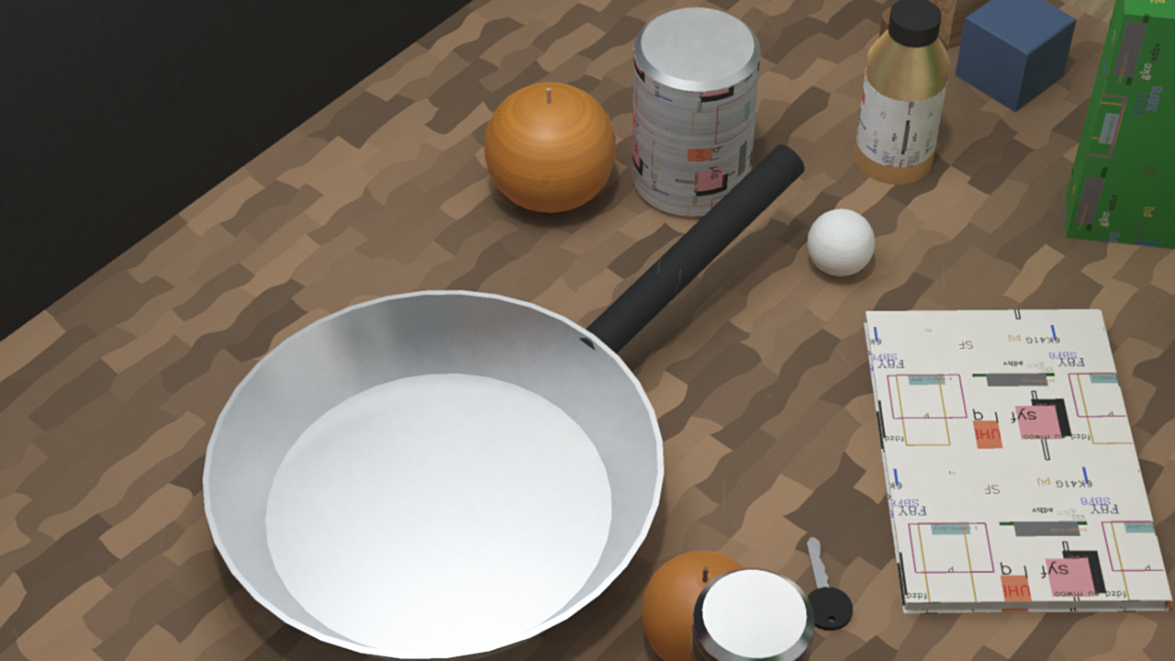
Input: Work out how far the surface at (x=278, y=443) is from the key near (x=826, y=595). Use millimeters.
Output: 308 millimetres
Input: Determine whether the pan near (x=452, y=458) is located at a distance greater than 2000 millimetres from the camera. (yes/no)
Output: no
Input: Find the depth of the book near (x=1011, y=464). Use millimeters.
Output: 1042 millimetres
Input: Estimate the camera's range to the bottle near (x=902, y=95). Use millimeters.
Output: 1145 millimetres
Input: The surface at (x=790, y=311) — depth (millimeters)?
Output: 1131 millimetres
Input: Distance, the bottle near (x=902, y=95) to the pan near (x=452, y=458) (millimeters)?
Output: 348 millimetres
